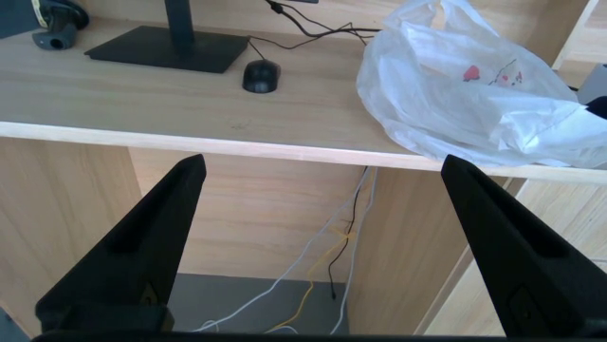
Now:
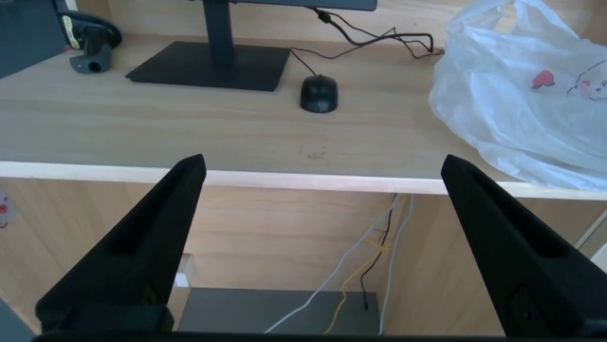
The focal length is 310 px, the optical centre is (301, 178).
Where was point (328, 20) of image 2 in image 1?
[281, 11]
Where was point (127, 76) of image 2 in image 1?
[86, 53]
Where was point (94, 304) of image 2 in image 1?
on the gripper
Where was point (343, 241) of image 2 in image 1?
[311, 231]
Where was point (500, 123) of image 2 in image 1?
[402, 102]
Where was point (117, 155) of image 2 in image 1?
[57, 118]
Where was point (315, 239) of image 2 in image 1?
[283, 228]
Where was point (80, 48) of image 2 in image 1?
[46, 27]
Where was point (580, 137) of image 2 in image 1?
[455, 112]
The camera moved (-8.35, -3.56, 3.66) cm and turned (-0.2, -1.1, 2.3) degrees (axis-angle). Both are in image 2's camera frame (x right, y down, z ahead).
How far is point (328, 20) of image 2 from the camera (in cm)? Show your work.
Match in image 1: (281, 11)
Lens distortion: small
Without the rotation = (281, 11) rotated by (0.2, 1.1, -2.3) degrees = (280, 11)
Parallax in x = 280 − 328 = -48 px
Pixels from centre = 280 − 301 = -21 px
Depth = (focal length × move right − pixels from centre × move ahead) ÷ parallax = (310 × (-8.35) − (-21) × 3.66) ÷ (-48) = (-2588.5 − (-76.86)) ÷ (-48) = -2511.64 ÷ (-48) = 52.3 cm
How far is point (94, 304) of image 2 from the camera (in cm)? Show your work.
Match in image 1: it moves with the camera, so can't triangulate
Estimated depth ≈ 6.4 cm
